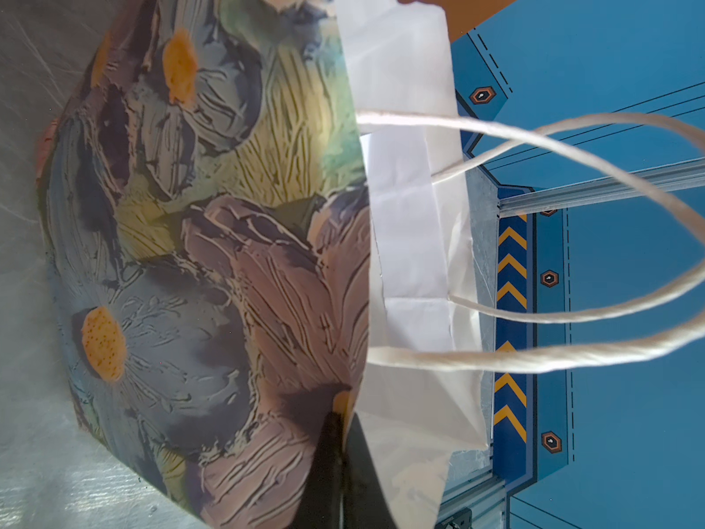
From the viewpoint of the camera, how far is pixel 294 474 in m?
0.10

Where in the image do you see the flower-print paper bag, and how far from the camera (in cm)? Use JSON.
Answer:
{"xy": [204, 274], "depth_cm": 11.3}

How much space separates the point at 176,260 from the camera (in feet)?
0.38

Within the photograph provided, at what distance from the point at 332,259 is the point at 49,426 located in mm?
294

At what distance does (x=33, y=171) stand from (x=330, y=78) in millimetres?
289

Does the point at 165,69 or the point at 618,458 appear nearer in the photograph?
the point at 165,69

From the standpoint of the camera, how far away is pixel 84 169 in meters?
0.14

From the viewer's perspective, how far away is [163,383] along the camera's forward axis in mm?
141

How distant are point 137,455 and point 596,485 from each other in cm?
95.9

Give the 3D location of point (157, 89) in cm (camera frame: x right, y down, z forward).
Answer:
(-6.7, -5.6, 9.9)

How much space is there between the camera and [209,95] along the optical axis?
0.09 metres

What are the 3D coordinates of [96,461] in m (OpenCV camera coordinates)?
(-0.213, 0.153, 0.242)

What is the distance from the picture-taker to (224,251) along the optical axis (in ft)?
0.34

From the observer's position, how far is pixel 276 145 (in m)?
0.08

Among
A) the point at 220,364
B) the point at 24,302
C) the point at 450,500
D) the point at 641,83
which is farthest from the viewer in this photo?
the point at 450,500

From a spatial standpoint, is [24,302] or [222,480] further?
[24,302]

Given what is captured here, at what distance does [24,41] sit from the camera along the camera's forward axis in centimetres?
22.0

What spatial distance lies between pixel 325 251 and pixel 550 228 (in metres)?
1.04
